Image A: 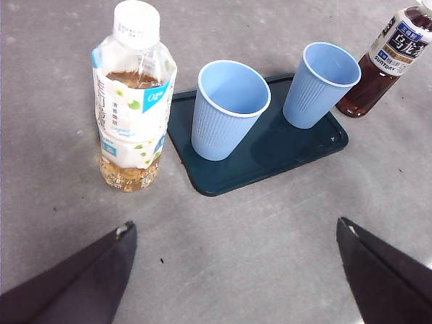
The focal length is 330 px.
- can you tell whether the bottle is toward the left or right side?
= right
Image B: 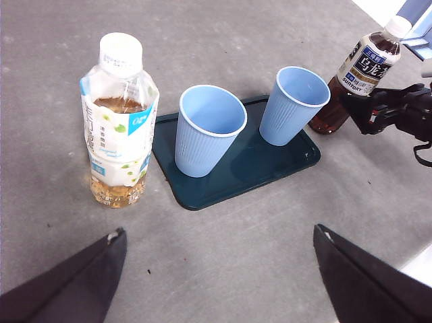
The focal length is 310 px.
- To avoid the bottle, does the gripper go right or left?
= right
